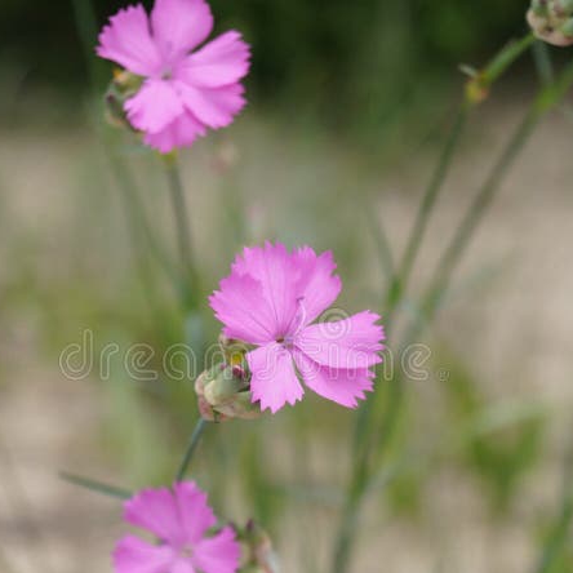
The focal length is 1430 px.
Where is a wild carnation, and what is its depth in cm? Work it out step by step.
Pixel: (292, 329)
Edges: (236, 257), (358, 402)
Span in pixels = sqrt((358 - 236)^2 + (402 - 257)^2) = 189 px
Real span: about 2.5 cm
Distance = focal length * real span / span in pixels = 1430 * 2.5 / 189 = 18.9 cm
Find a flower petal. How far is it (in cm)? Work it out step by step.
Pixel: (272, 283)
Edges: (258, 247), (293, 329)
Span in pixels = sqrt((293 - 258)^2 + (329 - 247)^2) = 89 px
Real span: about 1.2 cm
Distance = focal length * real span / span in pixels = 1430 * 1.2 / 89 = 19.3 cm
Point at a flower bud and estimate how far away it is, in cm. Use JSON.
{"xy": [258, 560], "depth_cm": 21.1}
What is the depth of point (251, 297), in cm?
18.6
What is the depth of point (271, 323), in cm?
18.7
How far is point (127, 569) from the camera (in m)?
0.197
